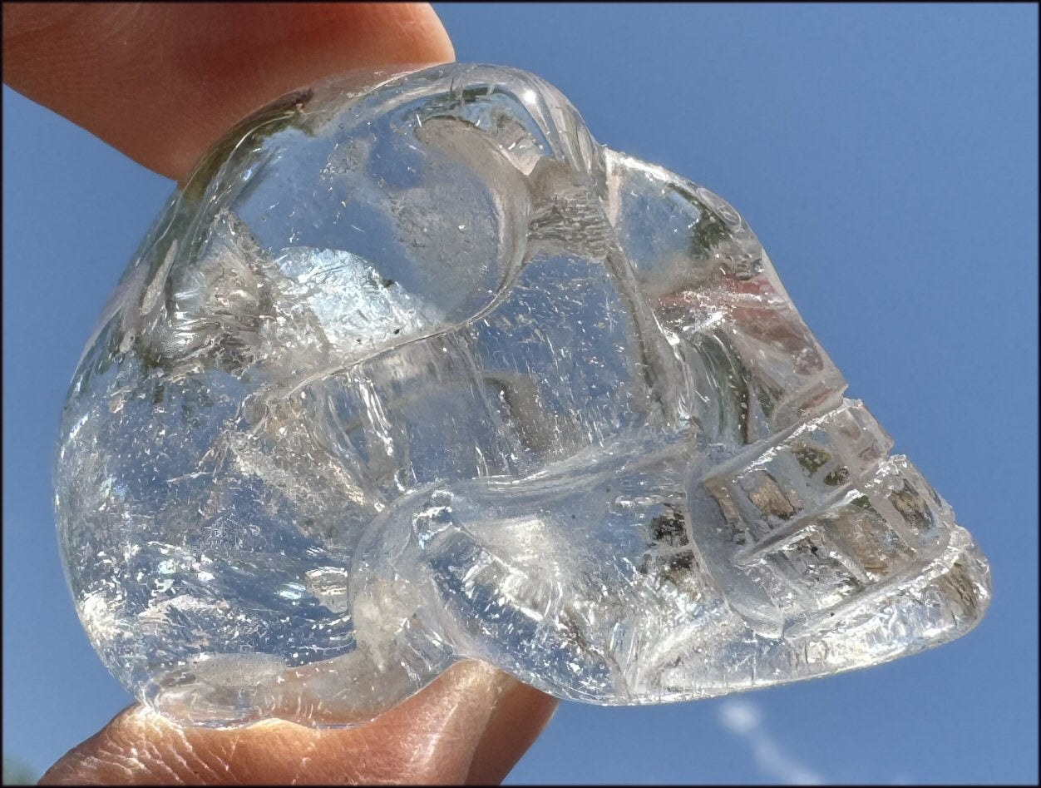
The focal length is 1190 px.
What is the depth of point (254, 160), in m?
0.059
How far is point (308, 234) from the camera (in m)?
0.057
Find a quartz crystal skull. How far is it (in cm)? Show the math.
Pixel: (474, 428)
Endpoints: (81, 365), (967, 533)
Apparent size = sqrt((967 - 81)^2 + (533 - 365)^2) = 902 px
True size ≈ 4.5 cm
Depth = focal length * true size / apparent size = 1190 * 4.5 / 902 = 5.9 cm
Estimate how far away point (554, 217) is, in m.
0.059
